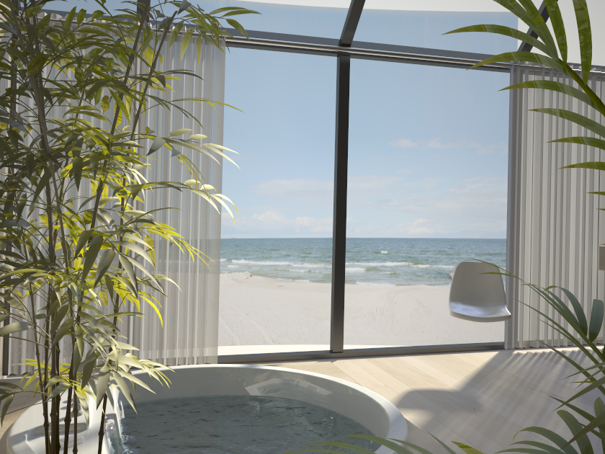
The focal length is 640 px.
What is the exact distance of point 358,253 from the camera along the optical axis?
588 inches

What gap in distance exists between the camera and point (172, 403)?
10.8 ft

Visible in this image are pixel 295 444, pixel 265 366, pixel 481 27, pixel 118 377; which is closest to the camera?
pixel 481 27

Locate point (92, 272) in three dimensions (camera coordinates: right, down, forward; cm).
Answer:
(-43, 9, 130)

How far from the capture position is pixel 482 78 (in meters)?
14.8

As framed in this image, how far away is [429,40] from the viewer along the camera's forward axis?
581 inches

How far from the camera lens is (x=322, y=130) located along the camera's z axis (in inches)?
580

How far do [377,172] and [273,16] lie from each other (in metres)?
4.35

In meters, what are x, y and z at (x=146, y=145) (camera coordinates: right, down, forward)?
(-0.93, -0.49, 3.79)

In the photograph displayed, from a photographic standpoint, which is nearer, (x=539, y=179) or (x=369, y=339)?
(x=539, y=179)

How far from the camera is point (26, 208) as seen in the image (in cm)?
362

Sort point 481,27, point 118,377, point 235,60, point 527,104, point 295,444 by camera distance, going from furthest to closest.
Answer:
point 235,60
point 527,104
point 295,444
point 118,377
point 481,27

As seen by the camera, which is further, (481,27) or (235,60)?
(235,60)

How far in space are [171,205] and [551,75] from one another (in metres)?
2.88

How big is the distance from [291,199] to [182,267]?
10829 millimetres

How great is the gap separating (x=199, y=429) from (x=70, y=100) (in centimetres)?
203

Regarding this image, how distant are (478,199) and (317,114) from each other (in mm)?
4249

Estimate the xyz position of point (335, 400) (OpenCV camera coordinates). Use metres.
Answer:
(0.16, 0.86, 3.23)

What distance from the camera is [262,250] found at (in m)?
14.7

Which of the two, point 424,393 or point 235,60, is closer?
point 424,393

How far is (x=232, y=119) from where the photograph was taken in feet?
47.1

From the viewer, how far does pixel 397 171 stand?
14895mm

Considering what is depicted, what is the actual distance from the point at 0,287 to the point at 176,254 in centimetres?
250
